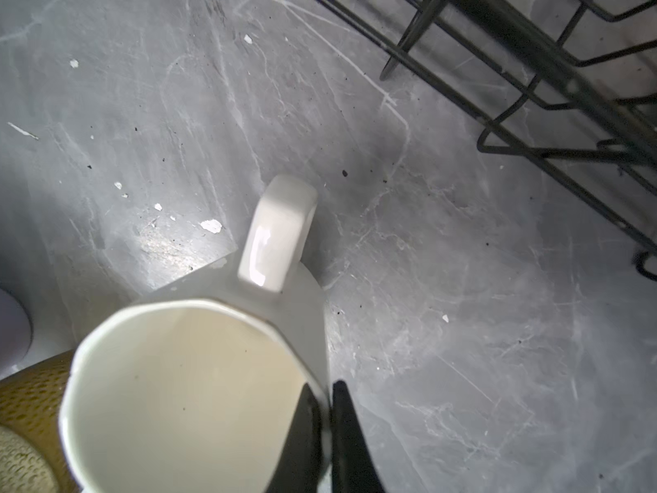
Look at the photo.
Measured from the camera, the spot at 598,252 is 204 mm away.
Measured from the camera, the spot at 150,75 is 163 mm away.
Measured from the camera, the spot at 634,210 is 199 mm away.
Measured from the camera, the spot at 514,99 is 179 mm away.
